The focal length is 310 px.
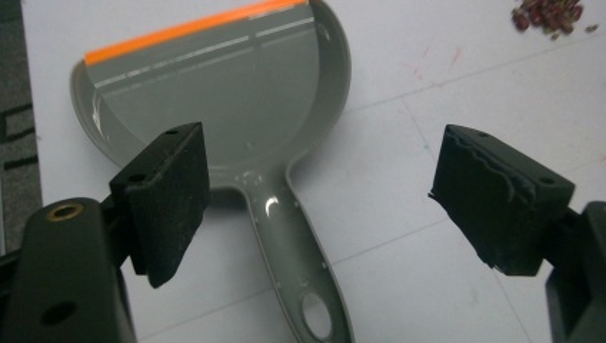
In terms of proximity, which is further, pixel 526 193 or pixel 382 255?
pixel 382 255

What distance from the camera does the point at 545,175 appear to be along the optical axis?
0.075 metres

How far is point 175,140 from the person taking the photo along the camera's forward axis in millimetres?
92

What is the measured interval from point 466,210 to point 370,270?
0.347ft

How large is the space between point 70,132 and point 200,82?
9.1 cm

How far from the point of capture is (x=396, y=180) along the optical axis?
206 mm

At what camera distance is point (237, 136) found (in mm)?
211

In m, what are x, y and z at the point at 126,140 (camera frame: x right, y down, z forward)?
(-0.118, -0.021, 0.205)

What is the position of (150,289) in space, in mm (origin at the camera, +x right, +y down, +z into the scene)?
(-87, 67, 177)

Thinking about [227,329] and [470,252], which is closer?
[227,329]

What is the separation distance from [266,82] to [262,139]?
0.149ft

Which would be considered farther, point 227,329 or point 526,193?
point 227,329

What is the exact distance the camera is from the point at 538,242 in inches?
2.97

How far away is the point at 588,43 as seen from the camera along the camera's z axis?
24.9 centimetres

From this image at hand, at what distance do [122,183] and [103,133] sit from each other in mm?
162

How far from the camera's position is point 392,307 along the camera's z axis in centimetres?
17.9

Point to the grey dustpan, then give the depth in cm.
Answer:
(236, 92), 22.1 cm

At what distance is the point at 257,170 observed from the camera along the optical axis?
202 millimetres
